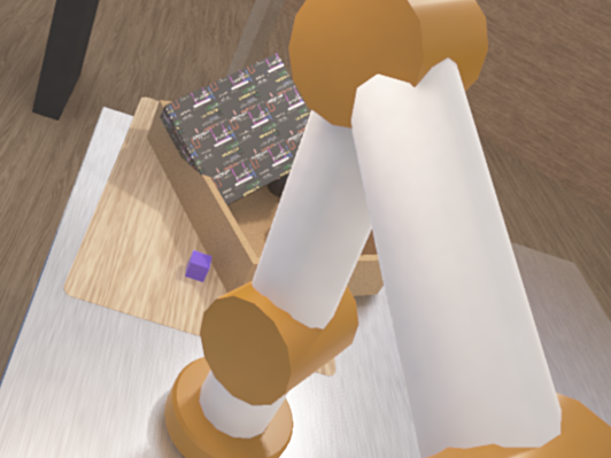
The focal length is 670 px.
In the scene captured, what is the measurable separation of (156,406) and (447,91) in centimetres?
45.8

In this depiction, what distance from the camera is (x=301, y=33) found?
1.575 feet

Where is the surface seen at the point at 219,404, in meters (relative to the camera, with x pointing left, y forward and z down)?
(0.086, 0.663, 0.176)

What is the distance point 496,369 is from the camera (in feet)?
1.210

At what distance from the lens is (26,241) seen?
1878 millimetres

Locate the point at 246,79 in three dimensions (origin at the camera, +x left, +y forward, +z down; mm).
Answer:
(89, 986, -223)

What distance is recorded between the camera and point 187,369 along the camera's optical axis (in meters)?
0.718

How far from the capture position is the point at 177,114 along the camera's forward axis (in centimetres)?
94.6

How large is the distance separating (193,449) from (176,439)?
0.96 inches

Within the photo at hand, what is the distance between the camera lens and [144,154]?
106.2 centimetres

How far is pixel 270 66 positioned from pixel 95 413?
0.572 metres

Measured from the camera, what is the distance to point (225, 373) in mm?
620

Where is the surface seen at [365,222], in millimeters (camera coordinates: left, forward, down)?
(-49, 550, -6)

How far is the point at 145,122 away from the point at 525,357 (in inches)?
35.40

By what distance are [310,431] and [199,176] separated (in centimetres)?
39.3

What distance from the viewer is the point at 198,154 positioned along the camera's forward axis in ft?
3.115

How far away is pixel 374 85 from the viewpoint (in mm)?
455
